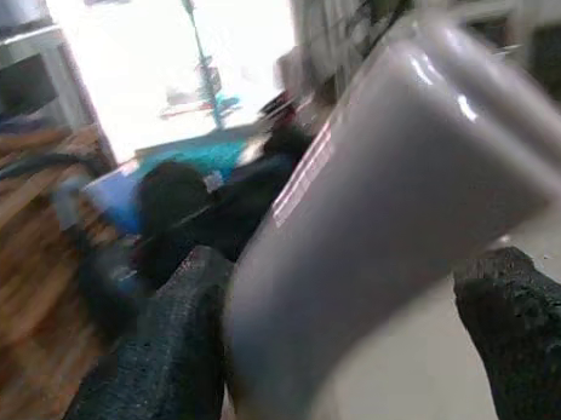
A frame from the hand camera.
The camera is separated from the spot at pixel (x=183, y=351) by 2.6 inches.
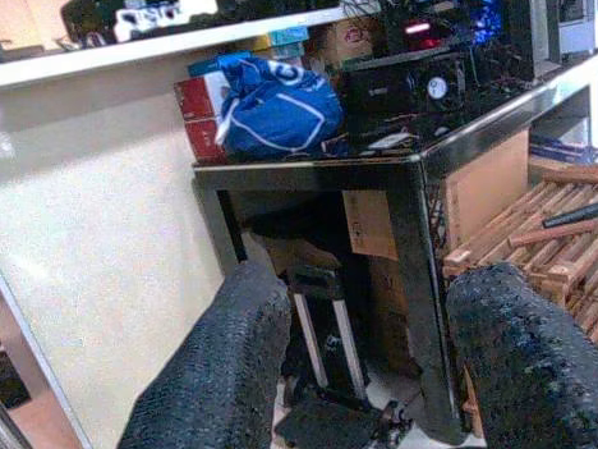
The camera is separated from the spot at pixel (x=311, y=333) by 46.4 inches.
